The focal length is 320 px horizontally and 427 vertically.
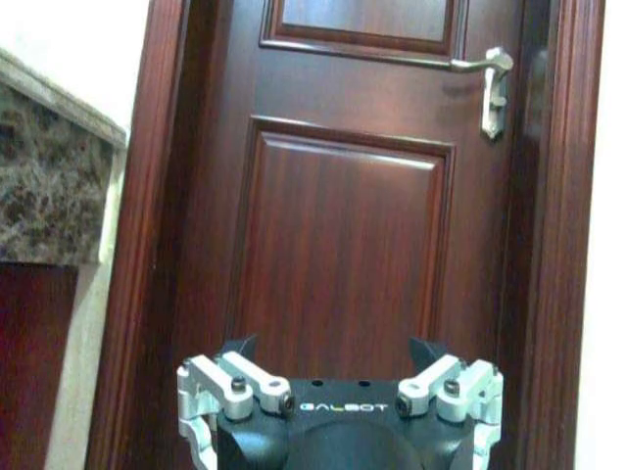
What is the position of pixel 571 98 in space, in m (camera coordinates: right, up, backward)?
(0.419, 0.176, -0.527)

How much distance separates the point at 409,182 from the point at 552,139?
0.238m

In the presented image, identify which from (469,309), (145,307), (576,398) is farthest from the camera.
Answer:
(469,309)

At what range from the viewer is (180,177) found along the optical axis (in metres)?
0.632

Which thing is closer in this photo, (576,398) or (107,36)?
(576,398)

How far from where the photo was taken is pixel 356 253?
64.6 cm

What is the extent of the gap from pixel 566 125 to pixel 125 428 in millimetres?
841

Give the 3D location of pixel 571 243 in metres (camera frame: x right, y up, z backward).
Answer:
(0.403, -0.003, -0.508)

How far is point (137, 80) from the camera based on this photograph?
0.591 m

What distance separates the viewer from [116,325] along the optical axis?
56.3 centimetres

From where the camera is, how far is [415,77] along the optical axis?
659mm

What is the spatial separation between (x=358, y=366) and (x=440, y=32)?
54.0 cm

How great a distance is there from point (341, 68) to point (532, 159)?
1.256 ft

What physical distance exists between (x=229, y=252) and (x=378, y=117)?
0.369m

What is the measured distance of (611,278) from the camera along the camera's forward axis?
51.5 cm

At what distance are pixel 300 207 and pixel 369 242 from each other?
151 mm

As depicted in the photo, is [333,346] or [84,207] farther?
[333,346]

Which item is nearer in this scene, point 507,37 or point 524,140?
point 524,140

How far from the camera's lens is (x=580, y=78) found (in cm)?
52.6

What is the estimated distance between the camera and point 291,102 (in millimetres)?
672

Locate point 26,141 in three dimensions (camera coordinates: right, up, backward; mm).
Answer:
(-382, 98, -422)

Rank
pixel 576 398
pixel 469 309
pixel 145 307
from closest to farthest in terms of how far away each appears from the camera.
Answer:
pixel 576 398 < pixel 145 307 < pixel 469 309

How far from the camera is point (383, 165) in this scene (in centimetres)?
65.3
